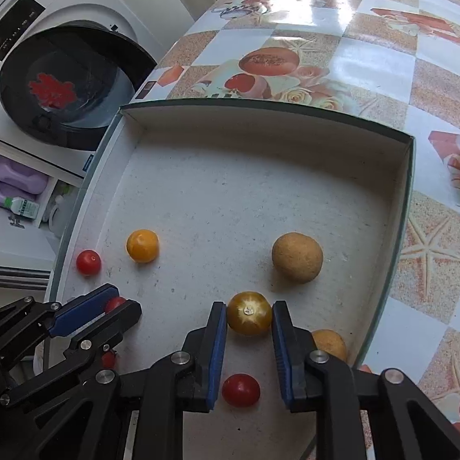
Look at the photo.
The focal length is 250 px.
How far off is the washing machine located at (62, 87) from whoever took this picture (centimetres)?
35.8cm.
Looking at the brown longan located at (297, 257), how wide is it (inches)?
1.0in or so.
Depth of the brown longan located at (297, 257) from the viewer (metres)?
The camera is 0.112m from the brown longan located at (297, 257).
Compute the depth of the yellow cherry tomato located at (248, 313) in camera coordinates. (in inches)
That's 4.6in.
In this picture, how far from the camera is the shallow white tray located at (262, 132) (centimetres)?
The depth is 14.3cm.
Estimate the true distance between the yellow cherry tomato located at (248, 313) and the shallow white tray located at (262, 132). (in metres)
It comes to 0.106m.
